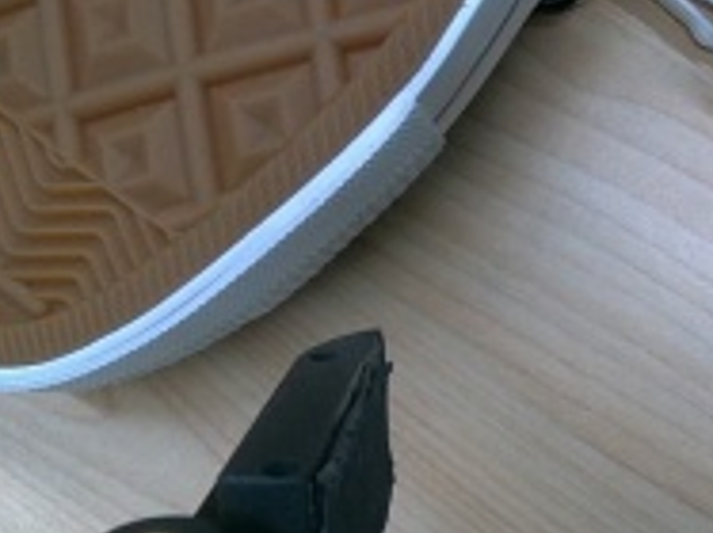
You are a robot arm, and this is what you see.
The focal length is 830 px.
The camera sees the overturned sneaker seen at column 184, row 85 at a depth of 0.149 m.
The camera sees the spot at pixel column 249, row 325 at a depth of 0.188 m.
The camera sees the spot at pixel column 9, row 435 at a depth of 0.188 m.
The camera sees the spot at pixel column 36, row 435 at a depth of 0.187 m.
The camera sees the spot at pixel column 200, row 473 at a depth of 0.179 m.
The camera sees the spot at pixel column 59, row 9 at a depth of 0.160 m.
